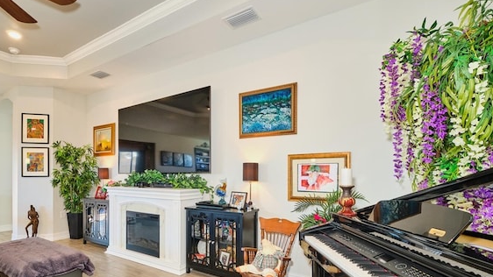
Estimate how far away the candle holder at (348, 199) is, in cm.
198.6
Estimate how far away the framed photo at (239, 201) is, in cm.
307.2
